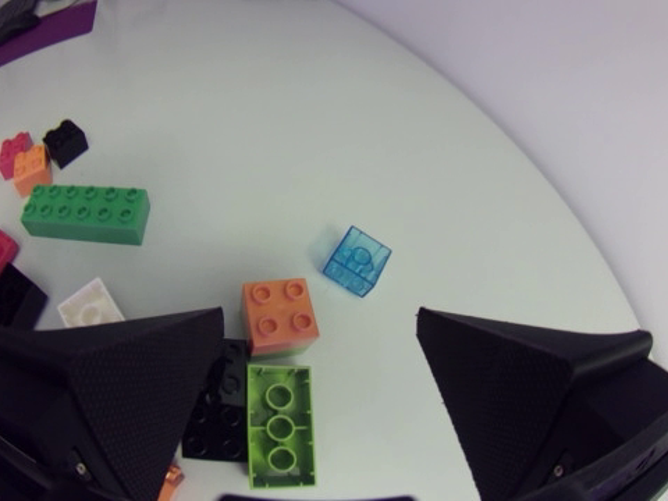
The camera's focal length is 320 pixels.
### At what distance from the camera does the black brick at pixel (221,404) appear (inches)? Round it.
5 inches.

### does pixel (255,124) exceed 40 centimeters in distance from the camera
No.

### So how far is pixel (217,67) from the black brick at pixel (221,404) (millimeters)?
334 millimeters.

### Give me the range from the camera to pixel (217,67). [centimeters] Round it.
30 centimeters.

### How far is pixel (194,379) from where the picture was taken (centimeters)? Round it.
8 centimeters.

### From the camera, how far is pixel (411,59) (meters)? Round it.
0.48 meters.

